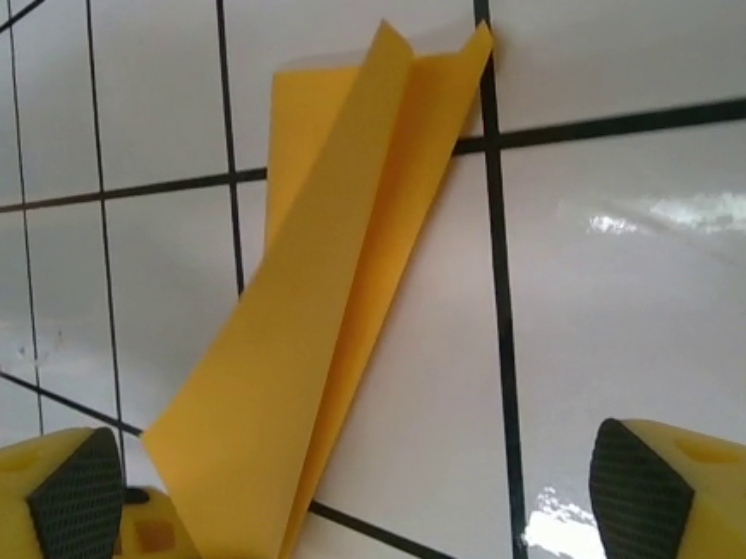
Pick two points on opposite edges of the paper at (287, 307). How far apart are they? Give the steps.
Physical size ~ 13.2 cm
Opposite edges: (195, 542), (395, 33)
Size in the image = sqrt((395 - 195)**2 + (542 - 33)**2) = 547 px
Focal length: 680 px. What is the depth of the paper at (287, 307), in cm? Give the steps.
Depth = focal length * physical size / size in the image = 680 * 13.2 / 547 = 16.4 cm
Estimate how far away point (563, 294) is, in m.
0.138
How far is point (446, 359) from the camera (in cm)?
16.1
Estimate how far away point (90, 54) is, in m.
0.295
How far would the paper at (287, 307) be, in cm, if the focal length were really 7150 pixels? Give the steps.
Depth = focal length * physical size / size in the image = 7150 * 13.2 / 547 = 172.5 cm
